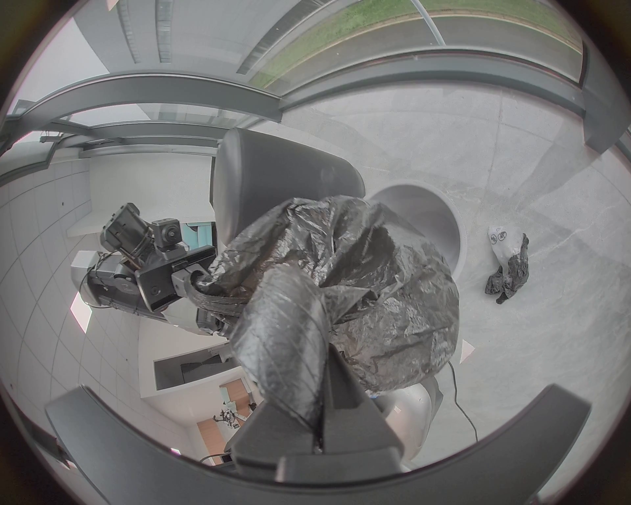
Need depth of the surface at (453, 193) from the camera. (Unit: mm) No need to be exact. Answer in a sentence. Along the camera's viewing axis, the surface at (453, 193) is 370 millimeters out.
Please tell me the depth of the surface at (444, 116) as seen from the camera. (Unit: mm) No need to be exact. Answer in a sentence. The photo places the surface at (444, 116) at a depth of 331 millimeters.
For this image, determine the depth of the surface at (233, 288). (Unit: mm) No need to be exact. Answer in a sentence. Along the camera's viewing axis, the surface at (233, 288) is 147 millimeters out.
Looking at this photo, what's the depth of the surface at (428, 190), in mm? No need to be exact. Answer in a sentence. The range from the camera to the surface at (428, 190) is 233 millimeters.
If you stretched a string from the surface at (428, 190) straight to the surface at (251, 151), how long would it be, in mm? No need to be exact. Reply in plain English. Straight-line distance, the surface at (428, 190) to the surface at (251, 151): 351 millimeters.
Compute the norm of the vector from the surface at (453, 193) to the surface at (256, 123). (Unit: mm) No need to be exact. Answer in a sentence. The distance of the surface at (453, 193) from the surface at (256, 123) is about 1680 millimeters.
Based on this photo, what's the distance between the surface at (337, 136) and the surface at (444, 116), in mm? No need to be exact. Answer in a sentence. The 3D distance between the surface at (337, 136) and the surface at (444, 116) comes to 436 millimeters.
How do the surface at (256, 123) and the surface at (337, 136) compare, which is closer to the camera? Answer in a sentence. Looking at the surface at (256, 123) and the surface at (337, 136), the camera sits closer to the surface at (337, 136).
